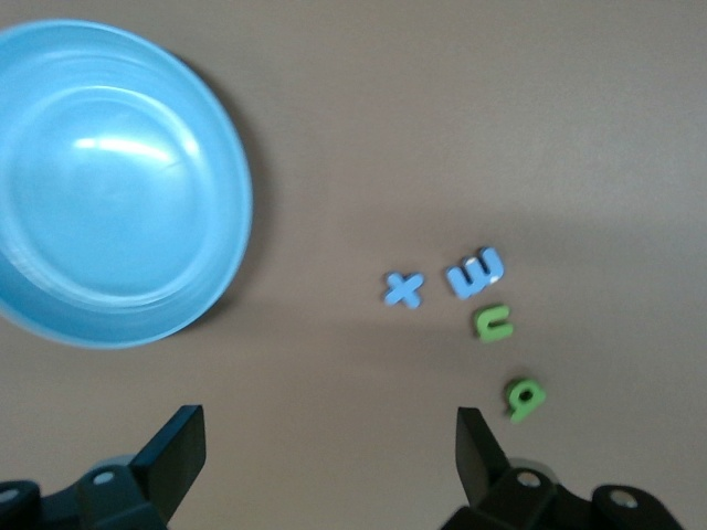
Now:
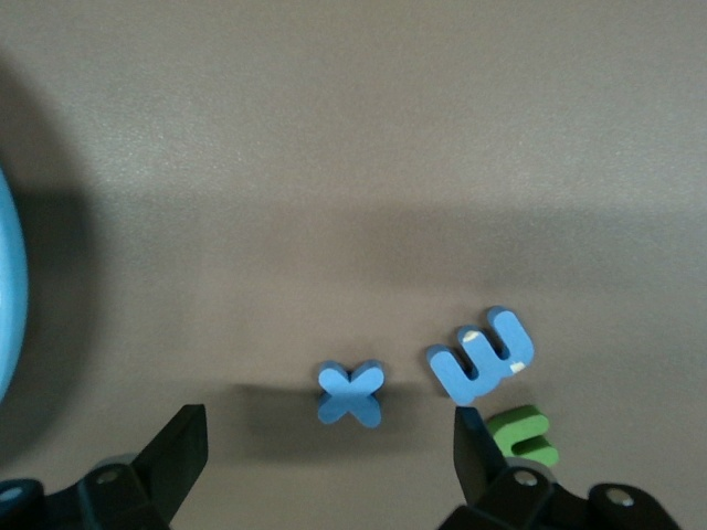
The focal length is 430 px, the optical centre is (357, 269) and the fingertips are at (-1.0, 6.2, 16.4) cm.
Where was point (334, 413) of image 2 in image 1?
[394, 299]
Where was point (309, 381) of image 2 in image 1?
[382, 281]
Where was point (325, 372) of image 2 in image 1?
[390, 276]
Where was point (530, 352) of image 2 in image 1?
[501, 271]
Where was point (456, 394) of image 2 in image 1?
[460, 293]
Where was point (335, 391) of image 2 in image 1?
[396, 287]
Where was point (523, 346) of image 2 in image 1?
[497, 267]
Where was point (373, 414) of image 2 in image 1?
[416, 300]
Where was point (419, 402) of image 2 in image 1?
[440, 297]
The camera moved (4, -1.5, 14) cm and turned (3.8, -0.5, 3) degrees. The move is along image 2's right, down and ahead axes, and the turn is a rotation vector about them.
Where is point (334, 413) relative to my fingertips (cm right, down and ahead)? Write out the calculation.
In image 1: (394, 299)
Lens distortion: small
With the camera's turn undone = (394, 299) rotated by (-3.8, 0.5, -3) degrees = (400, 326)
Parallax in y = 326 - 413 = -87 px
Pixels from centre = 326 - 269 = 57 px
Depth = (focal length · move down - pixels from centre · move ahead) / parallax = (430 · (-1.5) - 57 · 14) / (-87) = (-645 - 798) / (-87) = -1443 / (-87) = 16.6 cm
Right of the camera = (x - centre x) · depth / focal length = (334 - 357) · 16.6 / 430 = -0.9 cm
Down from the camera = (y - centre y) · depth / focal length = (413 - 269) · 16.6 / 430 = 5.6 cm
Offset = (right, down, depth) - fingertips = (-0.9, 5.6, 16.6) - (-1.0, 6.2, 16.4) = (0.1, -0.6, 0.2) cm
Is that point where the fingertips would close? yes
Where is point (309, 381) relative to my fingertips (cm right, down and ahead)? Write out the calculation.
In image 1: (382, 281)
Lens distortion: small
With the camera's turn undone = (382, 281) rotated by (-3.8, 0.5, -3) degrees = (387, 308)
Parallax in x = 387 - 309 = 78 px
Pixels from centre = 387 - 357 = 30 px
Depth = (focal length · move right - pixels from centre · move ahead) / parallax = (430 · 4 - 30 · 14) / 78 = (1720 - 420) / 78 = 1300 / 78 = 16.7 cm
Right of the camera = (x - centre x) · depth / focal length = (309 - 357) · 16.7 / 430 = -1.9 cm
Down from the camera = (y - centre y) · depth / focal length = (381 - 269) · 16.7 / 430 = 4.3 cm
Offset = (right, down, depth) - fingertips = (-1.9, 4.3, 16.7) - (-1.0, 6.2, 16.4) = (-0.9, -1.9, 0.3) cm
Is that point where the fingertips would close? no
